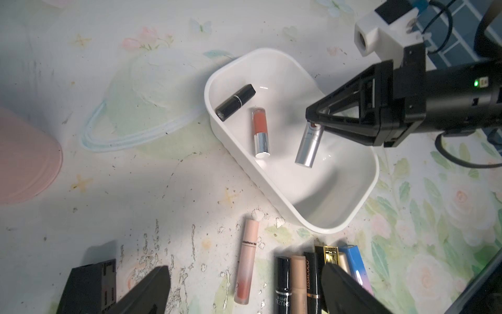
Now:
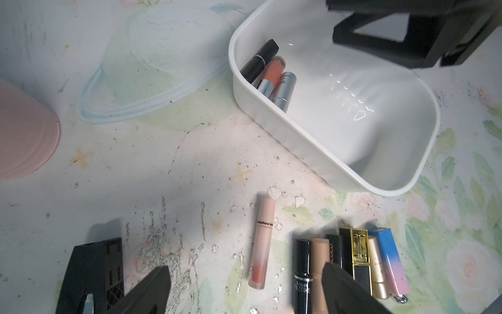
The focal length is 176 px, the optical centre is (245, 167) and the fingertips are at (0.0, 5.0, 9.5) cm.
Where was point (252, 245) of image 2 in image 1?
[237, 264]
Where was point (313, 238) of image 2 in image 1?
[292, 255]
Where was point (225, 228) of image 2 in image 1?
[213, 248]
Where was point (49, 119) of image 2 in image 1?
[53, 148]
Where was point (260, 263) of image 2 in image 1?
[244, 279]
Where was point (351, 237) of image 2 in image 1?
[323, 254]
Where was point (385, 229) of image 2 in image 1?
[353, 246]
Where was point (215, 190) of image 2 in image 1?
[204, 213]
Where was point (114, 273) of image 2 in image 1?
[108, 294]
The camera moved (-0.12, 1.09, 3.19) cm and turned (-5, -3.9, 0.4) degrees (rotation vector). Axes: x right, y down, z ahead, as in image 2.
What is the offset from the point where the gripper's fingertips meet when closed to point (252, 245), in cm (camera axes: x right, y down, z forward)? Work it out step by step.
Same point in image 1: (237, 264)
Lens distortion: small
Corrected for the turn = (237, 264) rotated by (5, 3.9, -0.4) degrees = (250, 245)
Parallax in x = 250 - 252 = -2 px, too small to triangulate
Depth by eye ~ 21.4 cm
Right of the camera ~ 0.8 cm
Down from the camera ~ 8.8 cm
Offset = (right, down, depth) - fingertips = (0.8, 8.8, 21.4) - (0.0, 5.0, 9.5) = (0.8, 3.8, 11.9) cm
If I closed now, would that point be between the fingertips? no
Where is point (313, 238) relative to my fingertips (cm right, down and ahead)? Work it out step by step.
Same point in image 1: (292, 255)
Lens distortion: small
Corrected for the turn = (292, 255) rotated by (5, 3.9, -0.4) degrees = (304, 238)
Parallax in x = 304 - 313 = -9 px, too small to triangulate
Depth by eye ~ 21.6 cm
Right of the camera ~ 8.3 cm
Down from the camera ~ 8.1 cm
Offset = (right, down, depth) - fingertips = (8.3, 8.1, 21.6) - (0.0, 5.0, 9.5) = (8.3, 3.1, 12.1) cm
If I closed now, would that point be between the fingertips? no
